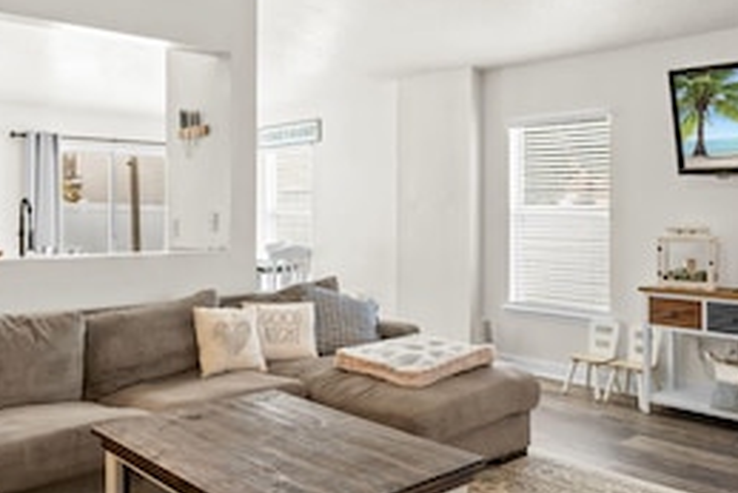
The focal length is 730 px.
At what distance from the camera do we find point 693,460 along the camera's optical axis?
375cm

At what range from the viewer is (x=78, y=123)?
317 inches

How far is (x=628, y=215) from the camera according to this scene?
5.11m

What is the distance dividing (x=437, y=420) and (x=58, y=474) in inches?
60.4

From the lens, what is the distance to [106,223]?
838 centimetres

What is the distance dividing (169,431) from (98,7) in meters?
2.20

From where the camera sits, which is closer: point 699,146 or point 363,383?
point 363,383

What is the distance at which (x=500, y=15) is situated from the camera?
15.2 ft

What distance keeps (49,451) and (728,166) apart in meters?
3.96

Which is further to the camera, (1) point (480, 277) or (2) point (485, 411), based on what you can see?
(1) point (480, 277)

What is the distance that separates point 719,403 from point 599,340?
2.99 ft

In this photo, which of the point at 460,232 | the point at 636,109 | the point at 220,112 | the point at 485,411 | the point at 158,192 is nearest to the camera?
the point at 485,411

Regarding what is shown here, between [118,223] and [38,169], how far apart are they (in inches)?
41.7

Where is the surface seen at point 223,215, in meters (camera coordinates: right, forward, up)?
(-0.83, 4.25, 0.20)

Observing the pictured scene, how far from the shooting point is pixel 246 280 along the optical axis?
4363 millimetres

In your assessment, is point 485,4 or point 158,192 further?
point 158,192

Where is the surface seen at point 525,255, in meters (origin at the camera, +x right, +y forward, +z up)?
(1.27, 5.82, -0.05)

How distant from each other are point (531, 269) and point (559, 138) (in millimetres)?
1058

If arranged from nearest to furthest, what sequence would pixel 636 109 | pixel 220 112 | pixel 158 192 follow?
pixel 220 112
pixel 636 109
pixel 158 192

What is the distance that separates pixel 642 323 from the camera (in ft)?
15.6

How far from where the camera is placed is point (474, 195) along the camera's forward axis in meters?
5.95

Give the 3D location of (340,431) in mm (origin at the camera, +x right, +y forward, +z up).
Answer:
(-92, 2610, -641)

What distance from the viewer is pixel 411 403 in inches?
132
